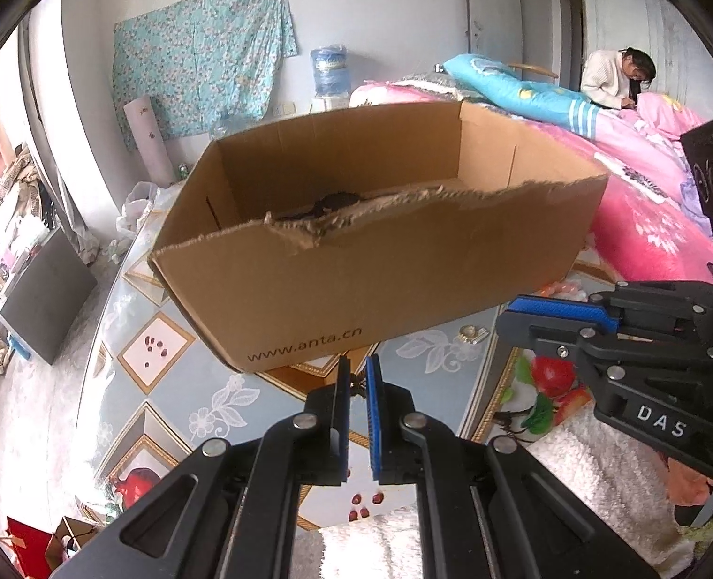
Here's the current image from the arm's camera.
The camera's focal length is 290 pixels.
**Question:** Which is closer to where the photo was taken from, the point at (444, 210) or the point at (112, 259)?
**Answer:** point at (444, 210)

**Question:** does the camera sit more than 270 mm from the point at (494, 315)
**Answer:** nope

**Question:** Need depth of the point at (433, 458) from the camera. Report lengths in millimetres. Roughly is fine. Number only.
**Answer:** 61

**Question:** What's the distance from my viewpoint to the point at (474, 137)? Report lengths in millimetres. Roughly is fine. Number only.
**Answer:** 290

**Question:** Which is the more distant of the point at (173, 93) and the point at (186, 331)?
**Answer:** point at (173, 93)

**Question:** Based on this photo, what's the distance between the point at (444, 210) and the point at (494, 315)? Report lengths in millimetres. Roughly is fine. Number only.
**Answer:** 118

